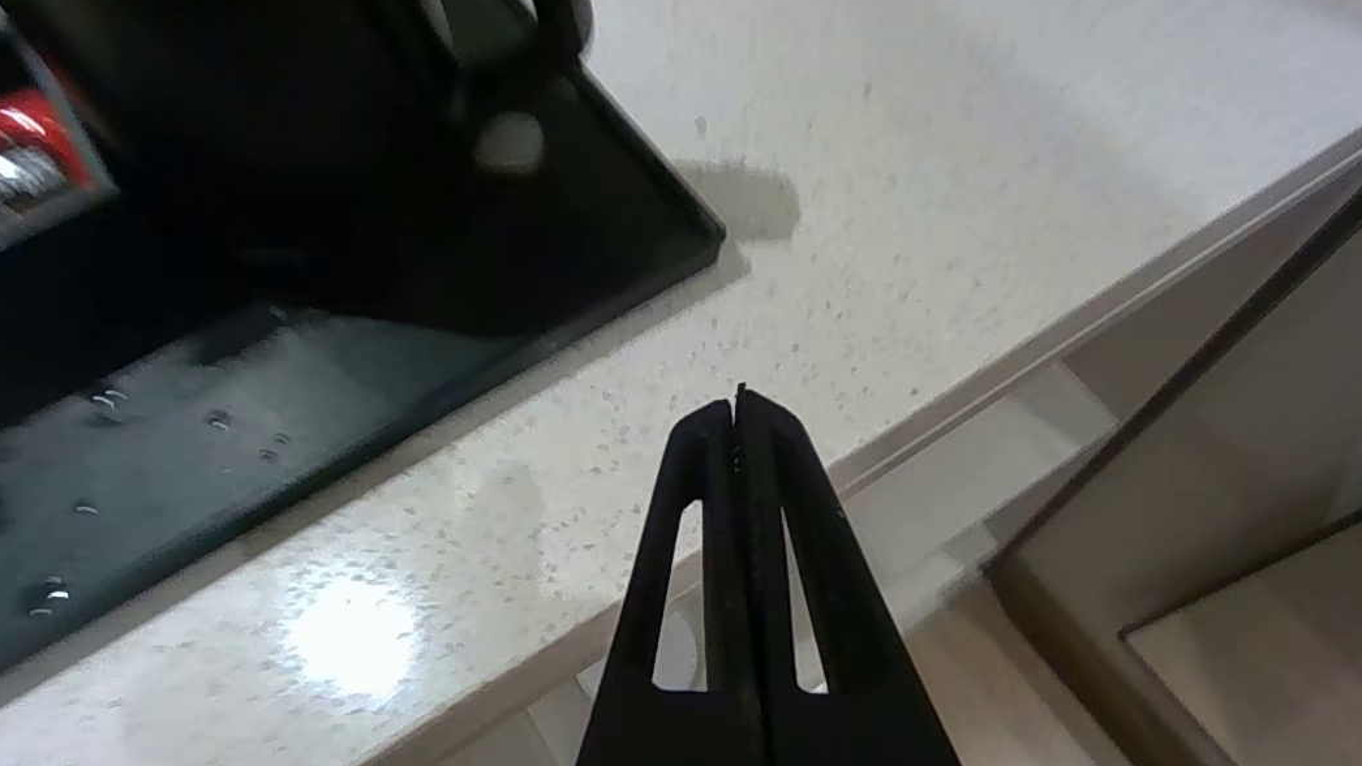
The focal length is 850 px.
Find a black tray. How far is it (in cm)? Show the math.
Location: (93, 495)
Edges: (113, 199), (288, 503)
Size in pixels = √((288 - 113)² + (503 - 199)²) = 351 px
Actual size ≈ 12.5 cm
Distance = focal length · actual size / size in pixels = 850 · 12.5 / 351 = 30.3 cm
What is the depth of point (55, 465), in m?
0.32
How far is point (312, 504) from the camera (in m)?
0.31
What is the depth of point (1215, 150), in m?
0.35
